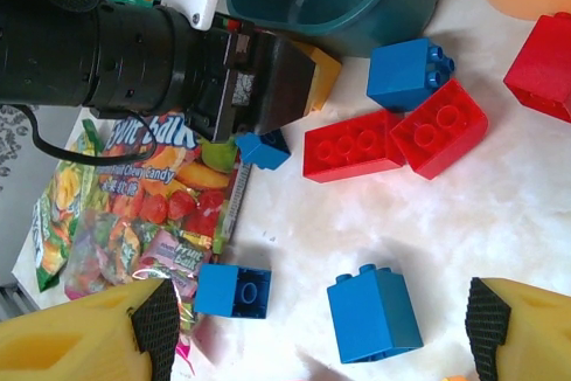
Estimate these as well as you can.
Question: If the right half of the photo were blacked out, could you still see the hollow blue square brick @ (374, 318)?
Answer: no

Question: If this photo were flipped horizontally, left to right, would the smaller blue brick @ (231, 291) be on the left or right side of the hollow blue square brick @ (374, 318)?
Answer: right

